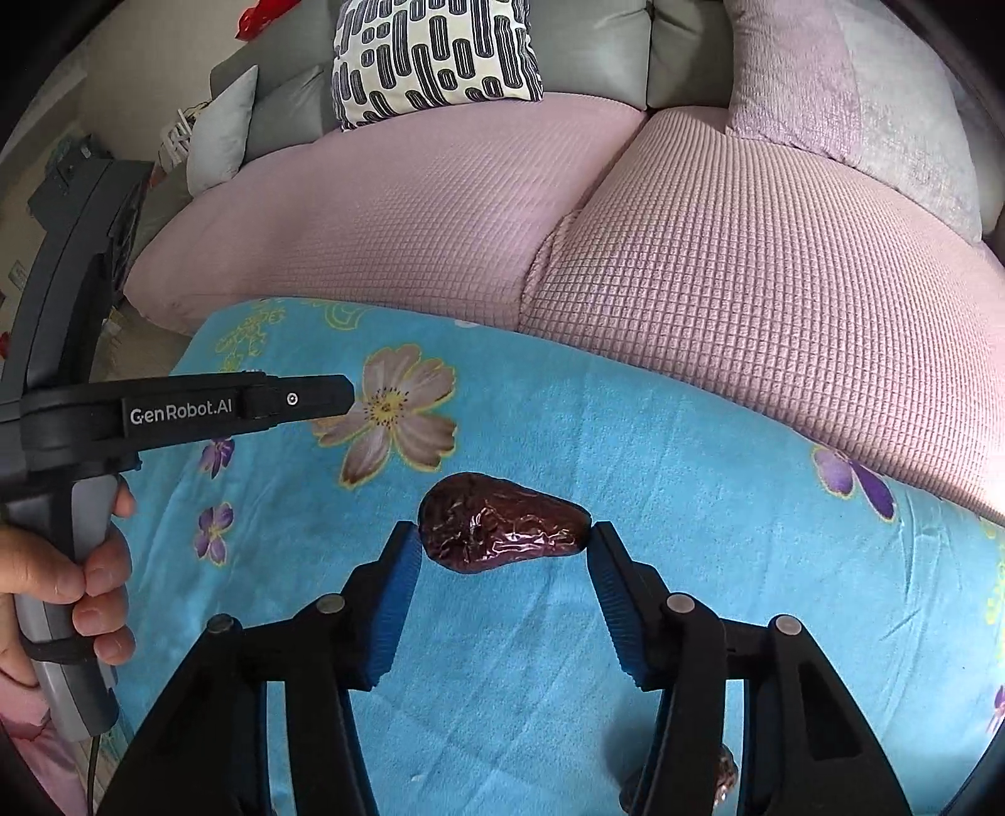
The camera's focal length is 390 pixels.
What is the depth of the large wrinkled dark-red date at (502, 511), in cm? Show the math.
Actual size ≈ 2.7 cm
Edges: (496, 478), (512, 562)
Size in the image = √((512 - 496)² + (562 - 478)²) = 86 px
Distance = focal length × actual size / size in the image = 390 × 2.7 / 86 = 12.2 cm
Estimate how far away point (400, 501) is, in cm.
17.3
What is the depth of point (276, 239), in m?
0.36
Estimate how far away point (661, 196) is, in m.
0.24
